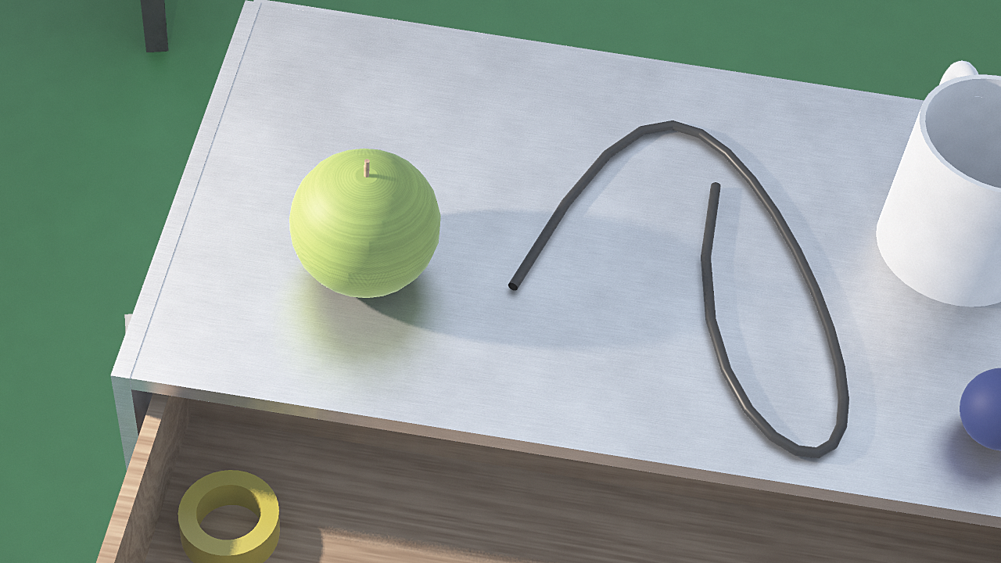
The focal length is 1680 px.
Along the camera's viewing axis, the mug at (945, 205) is 83 centimetres out.
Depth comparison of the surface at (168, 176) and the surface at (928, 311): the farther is the surface at (168, 176).
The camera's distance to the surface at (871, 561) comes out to 87 centimetres.
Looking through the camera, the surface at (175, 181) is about 250 centimetres away.
